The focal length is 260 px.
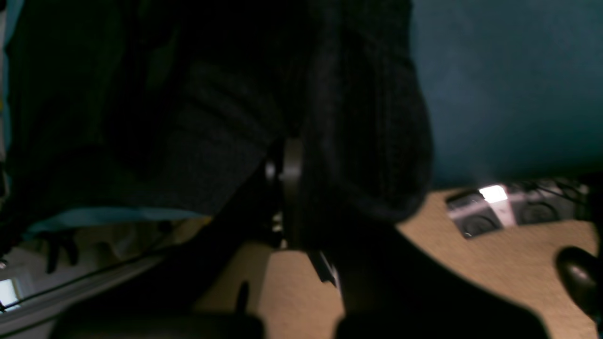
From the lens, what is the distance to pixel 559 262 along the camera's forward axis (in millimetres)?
567

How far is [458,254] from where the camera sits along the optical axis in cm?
73.6

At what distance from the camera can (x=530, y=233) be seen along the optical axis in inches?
25.23

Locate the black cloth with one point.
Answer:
(358, 141)

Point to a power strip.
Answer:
[499, 207]

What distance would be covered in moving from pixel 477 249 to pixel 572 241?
0.196m

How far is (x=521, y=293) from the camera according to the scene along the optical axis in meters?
0.672

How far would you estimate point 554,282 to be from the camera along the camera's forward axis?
2.074ft

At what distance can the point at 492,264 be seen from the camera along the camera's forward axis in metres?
0.696

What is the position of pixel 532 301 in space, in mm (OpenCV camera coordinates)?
(600, 344, 662)

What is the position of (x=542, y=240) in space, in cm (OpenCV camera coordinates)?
(59.5, 17.5, 63.1)

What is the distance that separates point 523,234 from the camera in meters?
0.650

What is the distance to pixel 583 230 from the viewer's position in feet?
1.928
